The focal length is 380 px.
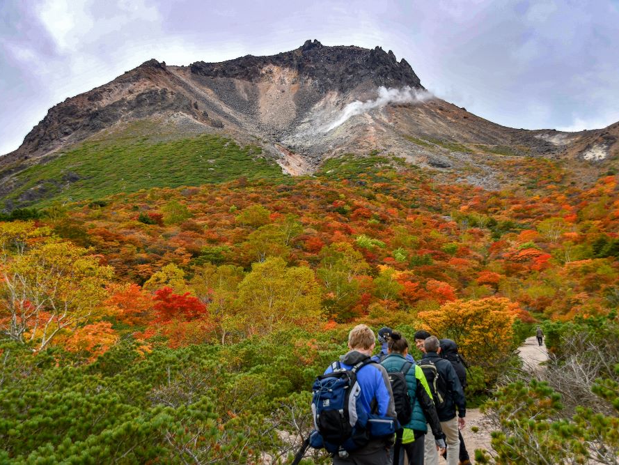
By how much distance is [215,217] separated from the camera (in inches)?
1420

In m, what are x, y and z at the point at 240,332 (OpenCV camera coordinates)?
(-2.61, 3.77, 14.39)

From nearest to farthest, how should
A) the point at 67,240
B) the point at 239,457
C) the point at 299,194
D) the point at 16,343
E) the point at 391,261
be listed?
the point at 239,457 → the point at 16,343 → the point at 67,240 → the point at 391,261 → the point at 299,194

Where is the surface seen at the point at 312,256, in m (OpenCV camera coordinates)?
(0.19, 1.66, 26.59)

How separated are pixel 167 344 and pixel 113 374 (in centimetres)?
613

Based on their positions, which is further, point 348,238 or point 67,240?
point 348,238

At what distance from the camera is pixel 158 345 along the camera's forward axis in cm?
1014

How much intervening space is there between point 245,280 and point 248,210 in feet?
61.7

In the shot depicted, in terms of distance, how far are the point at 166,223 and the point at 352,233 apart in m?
16.7

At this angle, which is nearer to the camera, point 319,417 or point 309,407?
point 319,417

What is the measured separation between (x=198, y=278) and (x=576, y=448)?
19197mm

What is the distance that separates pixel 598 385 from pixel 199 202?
42.1 meters

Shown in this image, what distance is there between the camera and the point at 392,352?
4.10m

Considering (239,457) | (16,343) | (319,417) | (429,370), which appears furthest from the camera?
(16,343)

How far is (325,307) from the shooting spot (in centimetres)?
1781

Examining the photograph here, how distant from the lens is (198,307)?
16.2 metres

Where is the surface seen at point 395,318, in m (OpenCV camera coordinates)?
(3.49, 3.49, 15.53)

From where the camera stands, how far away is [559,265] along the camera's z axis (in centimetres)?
2851

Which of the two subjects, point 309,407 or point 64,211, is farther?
point 64,211

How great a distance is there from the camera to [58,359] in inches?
268

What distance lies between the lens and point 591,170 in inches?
2643

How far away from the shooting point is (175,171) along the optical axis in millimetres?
64187

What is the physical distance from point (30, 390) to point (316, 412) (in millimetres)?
2940
